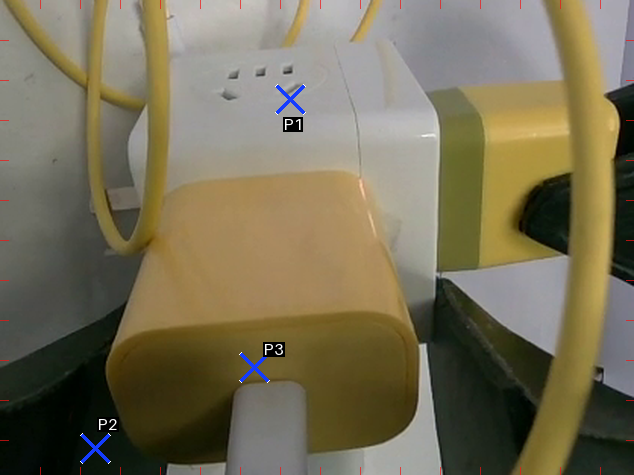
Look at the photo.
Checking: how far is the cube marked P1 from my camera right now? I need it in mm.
121mm
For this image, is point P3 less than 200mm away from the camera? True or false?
true
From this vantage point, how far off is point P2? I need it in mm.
85mm
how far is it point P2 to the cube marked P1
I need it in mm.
73mm
